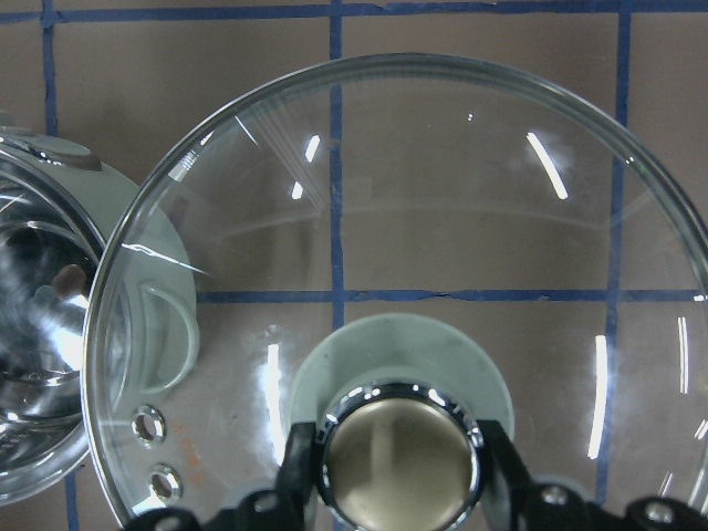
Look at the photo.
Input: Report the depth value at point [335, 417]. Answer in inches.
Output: approximately 5.5 in
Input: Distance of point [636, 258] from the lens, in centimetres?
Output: approximately 37.9 cm
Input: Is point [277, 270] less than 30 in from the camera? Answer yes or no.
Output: yes
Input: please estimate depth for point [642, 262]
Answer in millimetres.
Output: approximately 380 mm
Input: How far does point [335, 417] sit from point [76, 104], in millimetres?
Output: approximately 413 mm
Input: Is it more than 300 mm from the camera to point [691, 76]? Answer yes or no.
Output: yes
